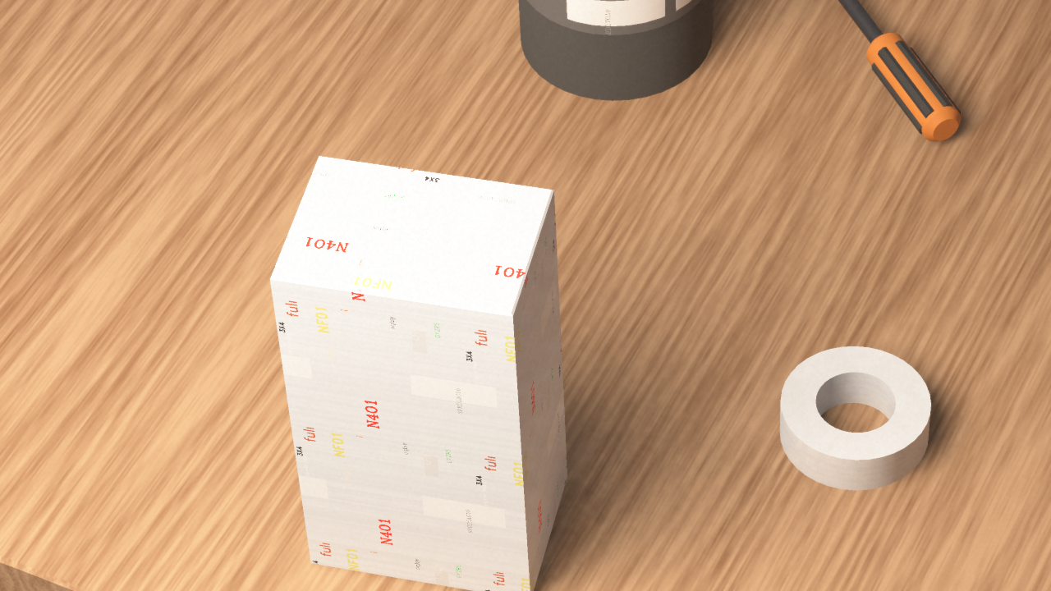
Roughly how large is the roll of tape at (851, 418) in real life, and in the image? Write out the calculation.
Actual size ≈ 5.9 cm
Endpoints: (780, 418), (929, 418)
Size in pixels = 929 - 780 = 149 px
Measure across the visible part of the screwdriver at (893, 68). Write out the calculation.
Actual size ≈ 1.9 cm
Endpoints: (880, 79), (915, 53)
Size in pixels = √((915 - 880)² + (79 - 53)²) = 44 px
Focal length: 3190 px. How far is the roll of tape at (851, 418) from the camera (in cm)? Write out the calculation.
Depth = focal length × actual size / size in pixels = 3190 × 5.9 / 149 = 126.3 cm
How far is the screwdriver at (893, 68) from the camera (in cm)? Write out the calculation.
Depth = focal length × actual size / size in pixels = 3190 × 1.9 / 44 = 137.8 cm
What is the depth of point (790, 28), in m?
1.459
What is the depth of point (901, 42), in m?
1.422
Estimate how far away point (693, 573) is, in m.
1.250
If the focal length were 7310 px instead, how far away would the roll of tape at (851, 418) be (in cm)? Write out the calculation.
Depth = focal length × actual size / size in pixels = 7310 × 5.9 / 149 = 289.5 cm
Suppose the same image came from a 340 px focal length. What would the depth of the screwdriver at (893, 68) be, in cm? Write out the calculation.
Depth = focal length × actual size / size in pixels = 340 × 1.9 / 44 = 14.7 cm
